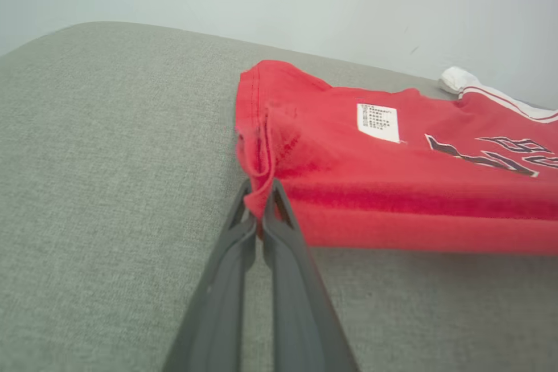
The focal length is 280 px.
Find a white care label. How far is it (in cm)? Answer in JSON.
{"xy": [376, 116], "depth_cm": 24.2}
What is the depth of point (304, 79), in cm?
27.3
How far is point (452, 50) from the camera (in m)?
0.556
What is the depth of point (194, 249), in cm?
15.3
